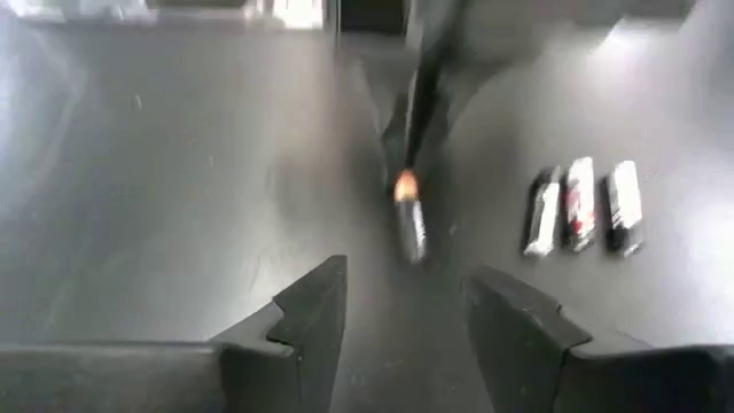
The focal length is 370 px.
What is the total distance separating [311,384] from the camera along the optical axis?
0.218ft

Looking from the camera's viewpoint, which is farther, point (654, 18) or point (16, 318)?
point (16, 318)

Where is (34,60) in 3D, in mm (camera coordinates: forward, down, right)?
(232, -95, -211)

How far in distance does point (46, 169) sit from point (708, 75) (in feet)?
1.316

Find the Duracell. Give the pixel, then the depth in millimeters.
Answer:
(410,230), 185 millimeters

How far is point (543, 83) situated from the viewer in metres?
0.232

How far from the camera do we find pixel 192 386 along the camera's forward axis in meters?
0.035

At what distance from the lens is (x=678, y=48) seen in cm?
24.7

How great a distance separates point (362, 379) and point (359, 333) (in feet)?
0.062

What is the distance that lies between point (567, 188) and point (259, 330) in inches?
7.30

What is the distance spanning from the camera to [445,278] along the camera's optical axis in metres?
0.177

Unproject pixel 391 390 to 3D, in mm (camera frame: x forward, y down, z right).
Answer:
(156, 76, 9)

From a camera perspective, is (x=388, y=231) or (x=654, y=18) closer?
(x=654, y=18)

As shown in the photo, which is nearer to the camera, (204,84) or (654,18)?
(654,18)

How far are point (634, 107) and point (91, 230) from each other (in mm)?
314

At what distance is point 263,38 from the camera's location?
24.2 cm

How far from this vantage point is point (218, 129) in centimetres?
21.2

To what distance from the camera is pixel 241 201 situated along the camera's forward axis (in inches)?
7.58
